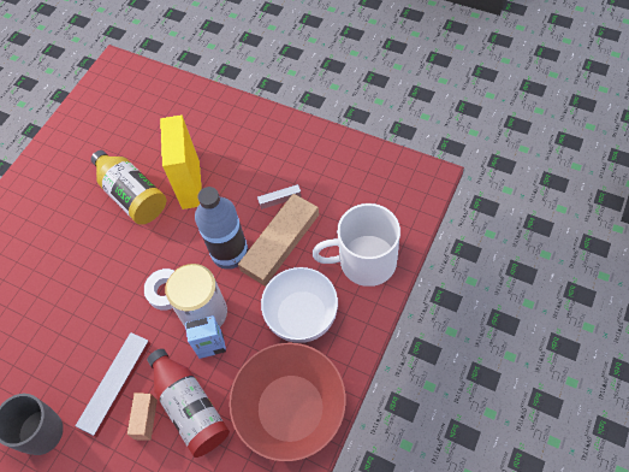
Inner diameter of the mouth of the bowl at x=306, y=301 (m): 0.111 m
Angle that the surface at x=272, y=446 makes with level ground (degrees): 54°
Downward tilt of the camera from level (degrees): 62°
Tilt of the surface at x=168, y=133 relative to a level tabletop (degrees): 0°
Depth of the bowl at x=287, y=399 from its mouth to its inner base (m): 0.047 m
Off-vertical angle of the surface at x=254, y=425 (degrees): 37°
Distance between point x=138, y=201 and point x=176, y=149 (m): 0.117 m
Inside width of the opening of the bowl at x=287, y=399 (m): 0.159 m
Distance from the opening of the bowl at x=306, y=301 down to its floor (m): 0.048 m
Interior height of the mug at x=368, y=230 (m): 0.100 m
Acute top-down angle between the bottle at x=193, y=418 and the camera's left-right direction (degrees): 54°
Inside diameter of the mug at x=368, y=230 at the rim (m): 0.088 m
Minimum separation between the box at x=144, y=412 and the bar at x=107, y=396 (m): 0.031 m
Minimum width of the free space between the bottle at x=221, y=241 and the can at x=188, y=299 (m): 0.044 m
